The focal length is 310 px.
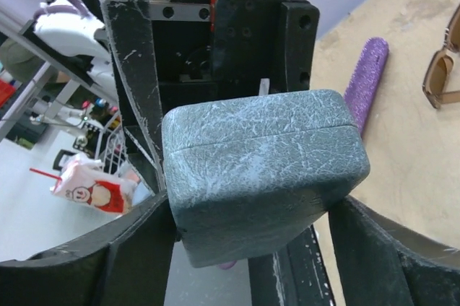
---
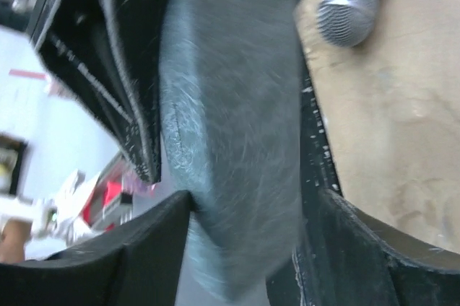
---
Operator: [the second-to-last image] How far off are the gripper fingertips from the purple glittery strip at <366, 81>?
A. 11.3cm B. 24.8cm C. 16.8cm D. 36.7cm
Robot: D
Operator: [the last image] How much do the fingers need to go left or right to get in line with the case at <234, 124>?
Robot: 0.7cm to the left.
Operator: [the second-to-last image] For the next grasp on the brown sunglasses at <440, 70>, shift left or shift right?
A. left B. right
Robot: B
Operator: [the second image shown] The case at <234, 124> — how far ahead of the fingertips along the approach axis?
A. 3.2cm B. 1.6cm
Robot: B
